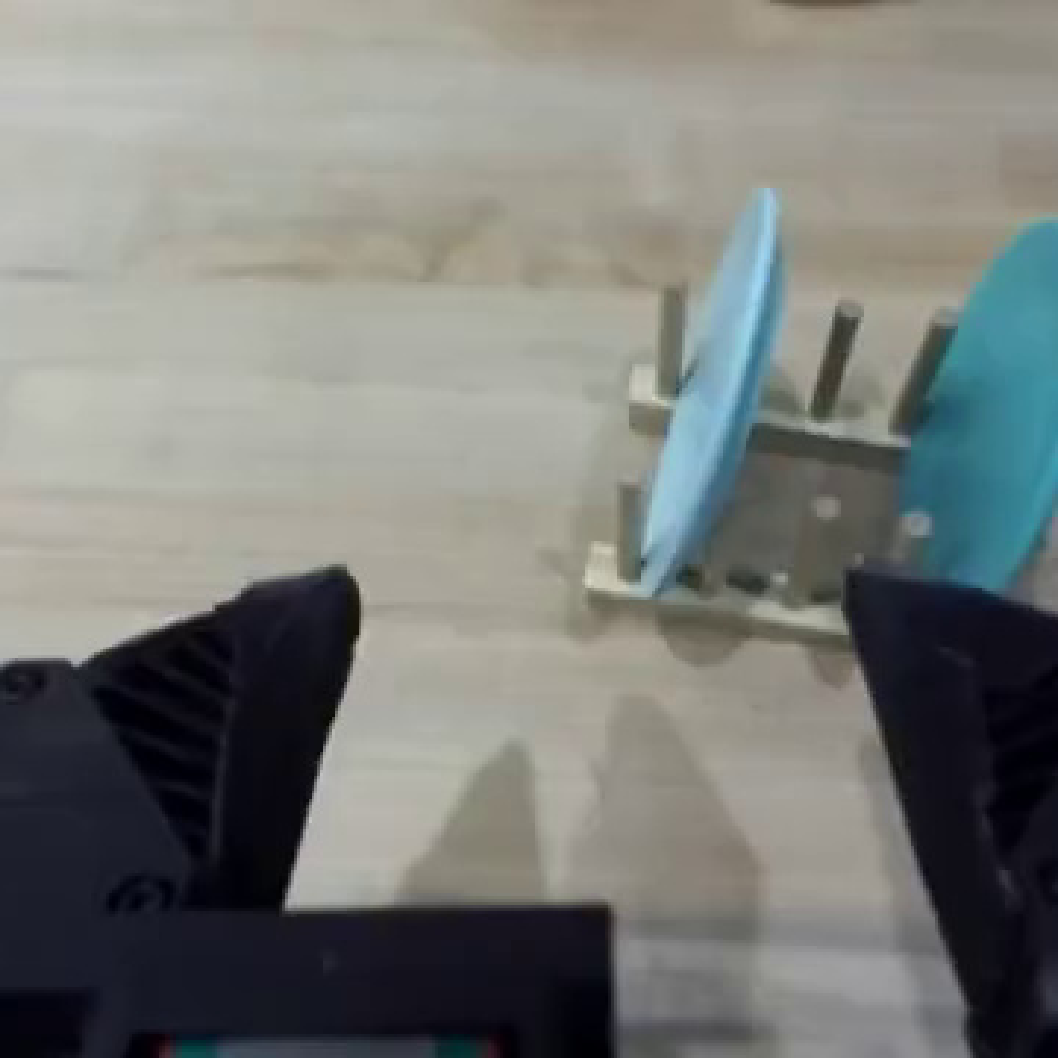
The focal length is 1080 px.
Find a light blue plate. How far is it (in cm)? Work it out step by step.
Location: (736, 324)
Opposite edges: (669, 584), (770, 191)
Apparent size = sqrt((770 - 669)^2 + (584 - 191)^2) = 406 px
Physical size: about 10.0 cm
Distance = focal length * physical size / apparent size = 1080 * 10.0 / 406 = 26.6 cm
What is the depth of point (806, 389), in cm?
37.4
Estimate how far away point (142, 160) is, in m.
0.436
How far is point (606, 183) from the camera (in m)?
0.423
